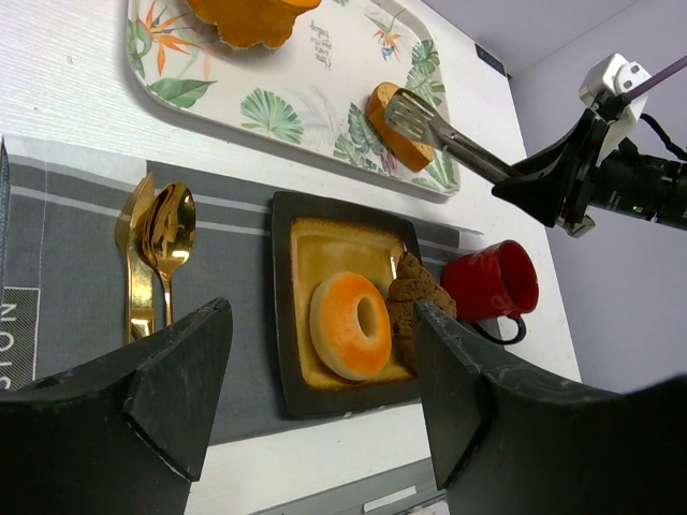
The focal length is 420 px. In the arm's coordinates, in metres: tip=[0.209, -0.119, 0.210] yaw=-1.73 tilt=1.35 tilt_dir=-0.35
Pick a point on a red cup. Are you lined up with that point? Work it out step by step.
Red cup: at (492, 283)
Going straight down, the gripper lands at: (141, 368)
Gap right in the picture ≈ 0.338 m
Gap up in the picture ≈ 0.119 m
Picture right, in the arm's axes = (cos(yaw), sin(yaw)) = (cos(-1.73), sin(-1.73)) = (-0.159, -0.987)
Picture up, in the arm's axes = (-sin(yaw), cos(yaw)) = (0.987, -0.159)
Move = gap right · picture right + gap up · picture up = 0.338 · (-0.159, -0.987) + 0.119 · (0.987, -0.159) = (0.064, -0.353) m
Goal = tip + move = (0.209, -0.119) + (0.064, -0.353) = (0.273, -0.472) m
Length of the move = √(0.064² + (-0.353)²) = 0.359 m
Lined up (within 0.02 m)? 0.359 ≥ 0.02, so no
